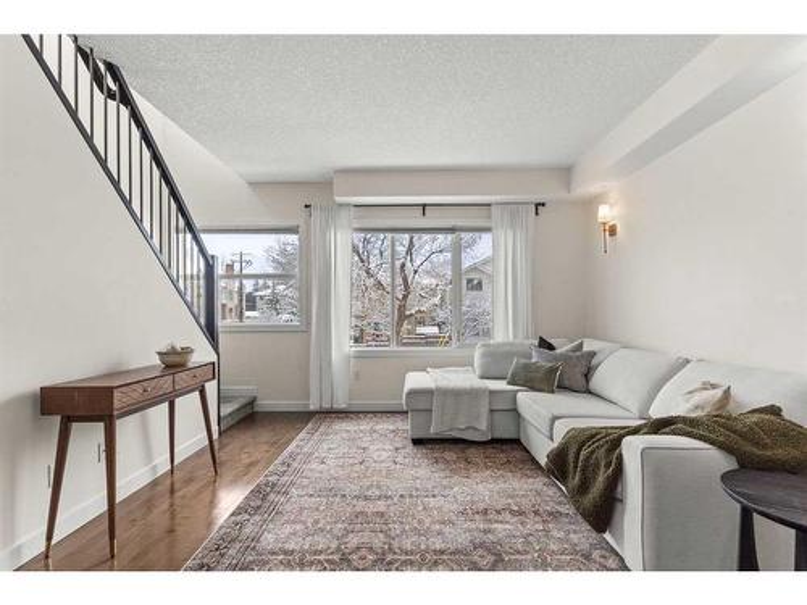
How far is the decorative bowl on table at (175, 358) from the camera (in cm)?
306.1
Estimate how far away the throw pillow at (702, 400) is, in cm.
247.9
